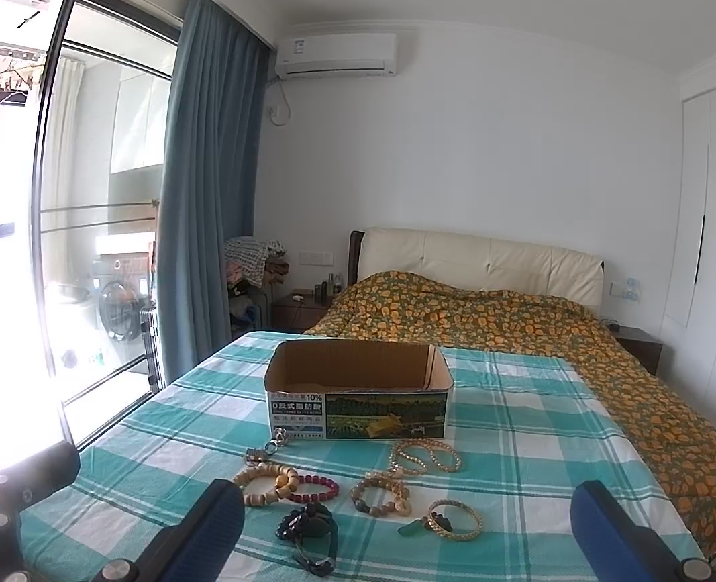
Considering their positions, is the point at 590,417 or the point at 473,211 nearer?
the point at 590,417

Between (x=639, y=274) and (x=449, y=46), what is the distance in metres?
2.166

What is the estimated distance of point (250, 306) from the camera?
104.18 inches

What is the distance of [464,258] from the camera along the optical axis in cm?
261.5

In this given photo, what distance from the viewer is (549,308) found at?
238.3 cm

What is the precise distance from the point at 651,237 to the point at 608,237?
0.369 m

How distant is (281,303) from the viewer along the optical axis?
9.452 ft

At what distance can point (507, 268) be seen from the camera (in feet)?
8.411

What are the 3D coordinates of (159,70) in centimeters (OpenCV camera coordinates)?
(-124.3, -140.4, 208.2)

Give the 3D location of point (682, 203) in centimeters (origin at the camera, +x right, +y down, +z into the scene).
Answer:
(236.5, -78.7, 234.2)

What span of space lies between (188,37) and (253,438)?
7.168 feet

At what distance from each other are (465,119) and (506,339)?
1.564 m

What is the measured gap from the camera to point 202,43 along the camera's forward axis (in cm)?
188.5

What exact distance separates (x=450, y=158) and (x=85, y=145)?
2841 mm

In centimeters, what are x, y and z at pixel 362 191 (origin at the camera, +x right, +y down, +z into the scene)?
(1.8, -70.5, 286.9)

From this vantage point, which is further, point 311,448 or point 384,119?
point 384,119

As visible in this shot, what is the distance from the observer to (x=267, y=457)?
0.546 metres

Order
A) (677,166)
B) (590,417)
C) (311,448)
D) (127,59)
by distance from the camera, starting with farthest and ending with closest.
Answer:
(677,166)
(127,59)
(590,417)
(311,448)

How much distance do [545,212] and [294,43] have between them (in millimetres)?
2146

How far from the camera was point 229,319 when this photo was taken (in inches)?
93.51

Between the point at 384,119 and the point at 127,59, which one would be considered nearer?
the point at 127,59

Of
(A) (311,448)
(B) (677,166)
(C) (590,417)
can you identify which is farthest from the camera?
(B) (677,166)

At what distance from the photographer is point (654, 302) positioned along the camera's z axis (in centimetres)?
253.3
